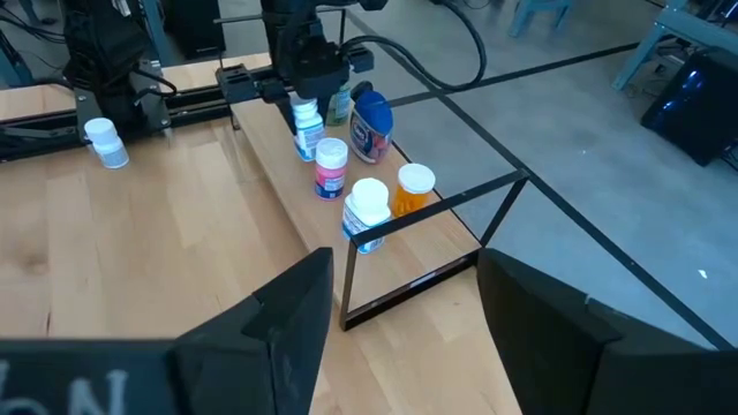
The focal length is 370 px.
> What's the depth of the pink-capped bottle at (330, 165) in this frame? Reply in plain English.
The pink-capped bottle at (330, 165) sits 45.9 cm from the camera.
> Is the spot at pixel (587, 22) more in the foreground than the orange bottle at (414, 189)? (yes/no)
No
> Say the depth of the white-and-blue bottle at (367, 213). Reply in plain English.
In this image, the depth of the white-and-blue bottle at (367, 213) is roughly 41.1 cm.
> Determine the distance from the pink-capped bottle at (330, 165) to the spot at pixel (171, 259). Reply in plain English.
The 3D distance between the pink-capped bottle at (330, 165) and the spot at pixel (171, 259) comes to 23.4 cm.
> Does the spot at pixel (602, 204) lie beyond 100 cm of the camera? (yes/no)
Yes
